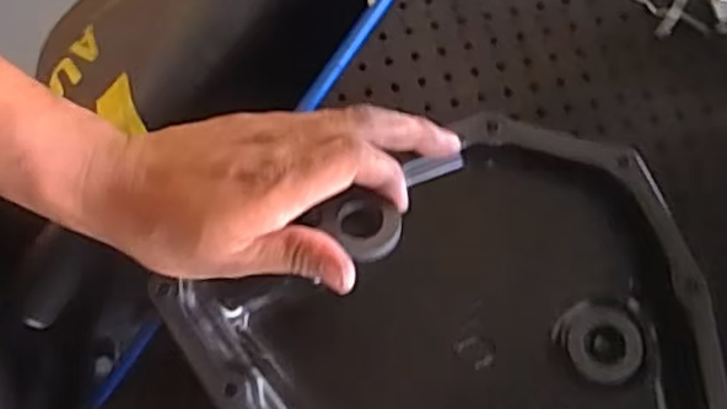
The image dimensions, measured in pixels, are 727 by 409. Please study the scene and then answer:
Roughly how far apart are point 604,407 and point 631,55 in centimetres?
19.7

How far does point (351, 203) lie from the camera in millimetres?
387

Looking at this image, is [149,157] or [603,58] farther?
[603,58]

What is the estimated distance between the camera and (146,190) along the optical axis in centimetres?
36.0

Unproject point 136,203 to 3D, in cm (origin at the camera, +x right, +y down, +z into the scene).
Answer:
(-10.7, -0.1, 36.0)

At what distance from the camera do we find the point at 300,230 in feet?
1.228

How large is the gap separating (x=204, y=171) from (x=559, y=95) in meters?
0.214

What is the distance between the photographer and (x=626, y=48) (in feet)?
1.508

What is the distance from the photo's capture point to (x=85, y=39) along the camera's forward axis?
52.1cm

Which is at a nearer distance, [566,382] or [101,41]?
[566,382]

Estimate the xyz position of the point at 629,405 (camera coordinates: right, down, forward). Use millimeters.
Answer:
(138, 104, 431)

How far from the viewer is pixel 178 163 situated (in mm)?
364

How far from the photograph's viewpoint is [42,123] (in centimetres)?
35.5

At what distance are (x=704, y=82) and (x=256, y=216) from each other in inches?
10.90

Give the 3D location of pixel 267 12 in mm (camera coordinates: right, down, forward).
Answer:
(-59, -117, 464)

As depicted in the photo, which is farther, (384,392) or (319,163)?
(384,392)

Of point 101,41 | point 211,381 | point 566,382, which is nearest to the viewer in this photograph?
point 211,381

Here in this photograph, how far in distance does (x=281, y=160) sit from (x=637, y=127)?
0.218m

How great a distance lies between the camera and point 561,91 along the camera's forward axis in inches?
17.89

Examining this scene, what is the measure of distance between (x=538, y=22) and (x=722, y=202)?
0.465 ft

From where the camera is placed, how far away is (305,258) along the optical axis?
0.369 metres

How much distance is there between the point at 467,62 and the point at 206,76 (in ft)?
0.504

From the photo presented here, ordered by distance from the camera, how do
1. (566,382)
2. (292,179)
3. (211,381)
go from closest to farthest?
(292,179) → (211,381) → (566,382)
